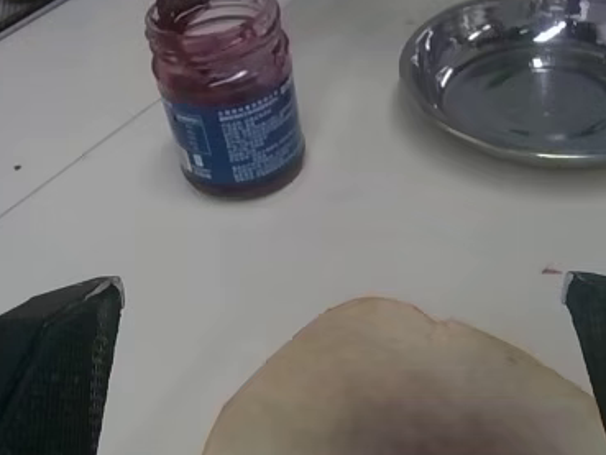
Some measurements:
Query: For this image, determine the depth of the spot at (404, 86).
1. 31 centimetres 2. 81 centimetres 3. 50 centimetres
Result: 1
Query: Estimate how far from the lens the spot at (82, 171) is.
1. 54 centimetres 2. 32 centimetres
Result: 2
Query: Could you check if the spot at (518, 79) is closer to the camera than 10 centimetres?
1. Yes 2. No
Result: 2
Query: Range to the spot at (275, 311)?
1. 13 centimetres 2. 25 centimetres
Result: 2
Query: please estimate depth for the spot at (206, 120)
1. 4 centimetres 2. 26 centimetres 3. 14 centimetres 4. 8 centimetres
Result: 2
